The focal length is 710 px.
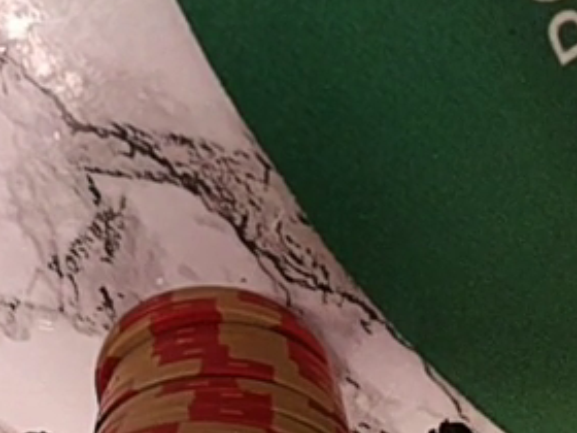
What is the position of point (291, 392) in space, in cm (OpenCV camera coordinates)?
(0.1, 2.4, 9.5)

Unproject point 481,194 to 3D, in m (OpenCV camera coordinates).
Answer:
(0.029, -0.003, 0.104)

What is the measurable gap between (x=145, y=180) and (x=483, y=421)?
0.08 meters

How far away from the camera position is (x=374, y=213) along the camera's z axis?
0.343ft

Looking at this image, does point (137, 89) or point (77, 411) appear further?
point (77, 411)

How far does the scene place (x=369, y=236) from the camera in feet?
0.35

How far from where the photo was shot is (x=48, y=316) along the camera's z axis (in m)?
0.11

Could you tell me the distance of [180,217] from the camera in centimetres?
10.6

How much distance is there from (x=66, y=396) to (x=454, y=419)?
2.76 inches

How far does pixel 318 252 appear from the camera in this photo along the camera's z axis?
110 mm

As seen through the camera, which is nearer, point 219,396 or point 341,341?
point 219,396

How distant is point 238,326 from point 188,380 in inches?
0.56

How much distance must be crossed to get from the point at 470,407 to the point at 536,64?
2.51 inches

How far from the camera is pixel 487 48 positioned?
0.310 feet

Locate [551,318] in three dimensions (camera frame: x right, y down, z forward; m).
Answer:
(0.044, 0.018, 0.115)

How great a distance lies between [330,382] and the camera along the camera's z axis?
0.354 feet

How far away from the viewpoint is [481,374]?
119 millimetres

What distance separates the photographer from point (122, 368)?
0.339ft

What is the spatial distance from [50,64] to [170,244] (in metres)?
0.03
